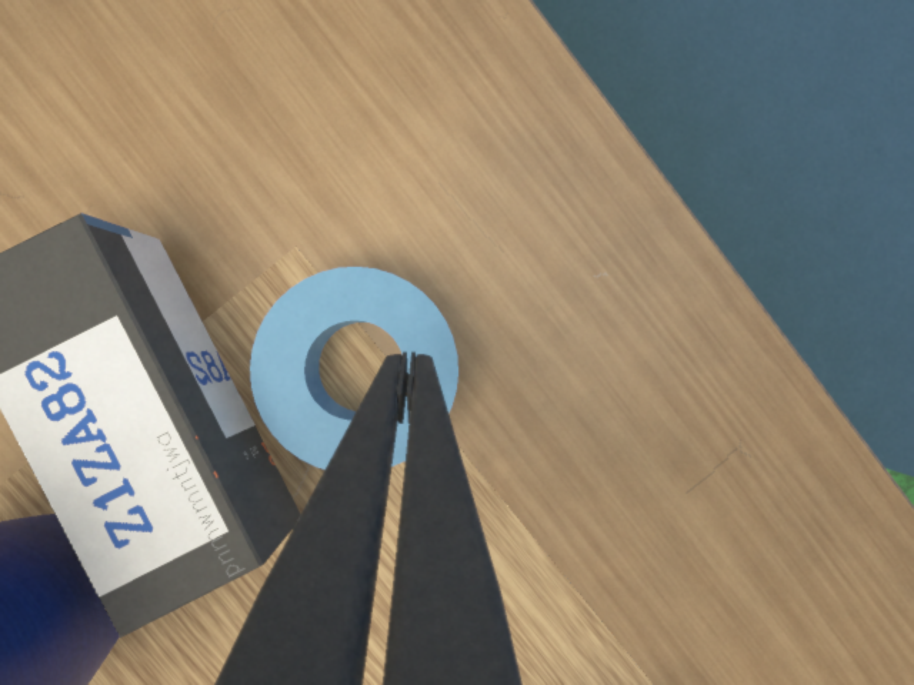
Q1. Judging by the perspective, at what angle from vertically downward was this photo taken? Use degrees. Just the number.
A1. 1

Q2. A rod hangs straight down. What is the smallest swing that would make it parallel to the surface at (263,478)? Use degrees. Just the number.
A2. 0

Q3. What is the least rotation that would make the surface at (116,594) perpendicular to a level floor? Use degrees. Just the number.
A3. 90

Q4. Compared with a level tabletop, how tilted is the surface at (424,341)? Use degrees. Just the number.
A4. 0

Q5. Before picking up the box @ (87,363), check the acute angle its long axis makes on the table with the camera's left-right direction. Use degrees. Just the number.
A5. 63

